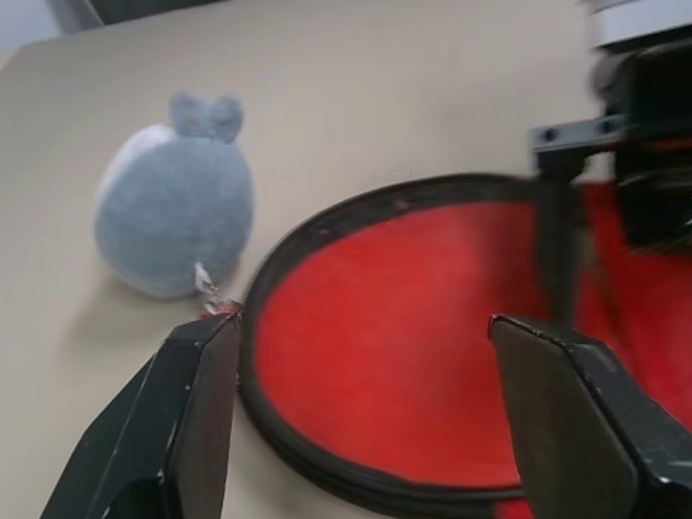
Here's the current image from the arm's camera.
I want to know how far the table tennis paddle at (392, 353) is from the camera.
I'd say 24.1 centimetres.
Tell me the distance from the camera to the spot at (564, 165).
Roughly 21.6 centimetres.
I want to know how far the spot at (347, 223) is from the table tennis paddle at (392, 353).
roughly 8.6 centimetres
